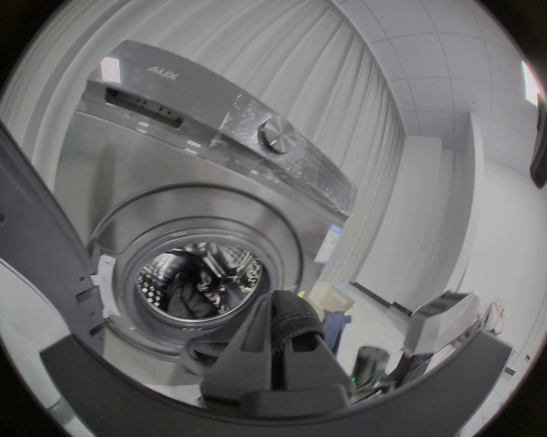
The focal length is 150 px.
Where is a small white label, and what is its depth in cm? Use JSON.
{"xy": [333, 235], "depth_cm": 37.3}
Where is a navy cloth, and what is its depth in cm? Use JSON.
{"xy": [335, 322], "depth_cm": 53.9}
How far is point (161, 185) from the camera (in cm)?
15.9
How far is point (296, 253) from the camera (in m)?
0.327
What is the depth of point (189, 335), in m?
0.279
